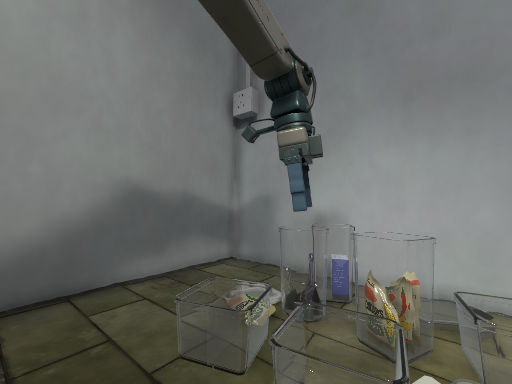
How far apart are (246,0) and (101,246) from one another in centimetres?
54.9

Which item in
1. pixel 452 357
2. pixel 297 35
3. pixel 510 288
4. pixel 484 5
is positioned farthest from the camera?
pixel 297 35

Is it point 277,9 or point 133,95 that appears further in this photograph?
point 277,9

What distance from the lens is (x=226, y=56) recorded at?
33.80 inches

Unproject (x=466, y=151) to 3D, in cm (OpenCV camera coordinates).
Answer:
(42.7, -8.2, 47.4)

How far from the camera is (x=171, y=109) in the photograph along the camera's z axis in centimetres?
67.7

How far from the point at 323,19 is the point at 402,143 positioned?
442mm

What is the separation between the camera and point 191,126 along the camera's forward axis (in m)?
0.73

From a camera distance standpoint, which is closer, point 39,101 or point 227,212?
point 39,101

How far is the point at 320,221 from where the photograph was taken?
2.164 feet

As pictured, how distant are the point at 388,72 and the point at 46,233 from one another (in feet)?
2.72

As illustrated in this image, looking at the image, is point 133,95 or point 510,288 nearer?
point 510,288

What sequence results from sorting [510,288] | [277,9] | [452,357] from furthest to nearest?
[277,9] → [510,288] → [452,357]

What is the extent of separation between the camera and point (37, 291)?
44.4 cm

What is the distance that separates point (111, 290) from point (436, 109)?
0.82 metres

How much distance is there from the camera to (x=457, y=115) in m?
0.49

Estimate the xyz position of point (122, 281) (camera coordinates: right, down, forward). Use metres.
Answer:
(-0.320, 0.215, 0.561)

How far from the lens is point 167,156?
66.3 cm

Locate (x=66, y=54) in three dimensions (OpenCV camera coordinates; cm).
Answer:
(-39.6, -28.7, 48.9)

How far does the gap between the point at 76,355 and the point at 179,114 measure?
59.3 cm

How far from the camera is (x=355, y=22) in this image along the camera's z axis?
0.63 m

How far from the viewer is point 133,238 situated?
584mm

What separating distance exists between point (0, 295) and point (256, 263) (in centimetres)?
58.5
